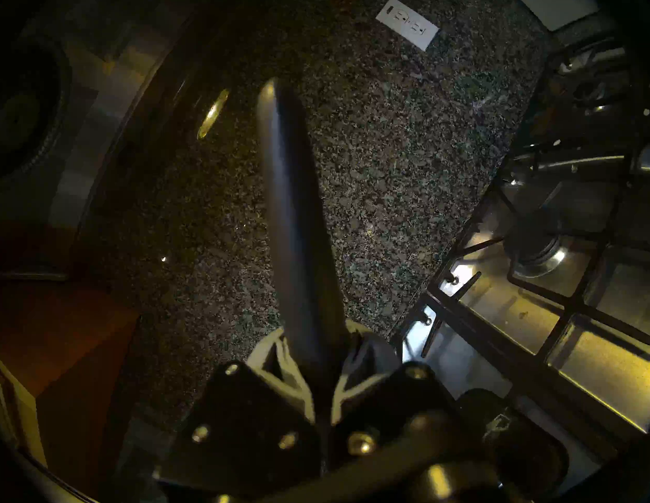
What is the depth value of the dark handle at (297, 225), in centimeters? 8.3 centimeters.
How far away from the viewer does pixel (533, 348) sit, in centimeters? 22.3 centimeters.
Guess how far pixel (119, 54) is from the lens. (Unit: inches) 11.3 inches.
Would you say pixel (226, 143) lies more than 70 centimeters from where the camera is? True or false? False.
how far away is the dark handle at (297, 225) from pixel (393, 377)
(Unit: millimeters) 56 millimeters.
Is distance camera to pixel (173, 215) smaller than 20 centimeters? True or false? False.
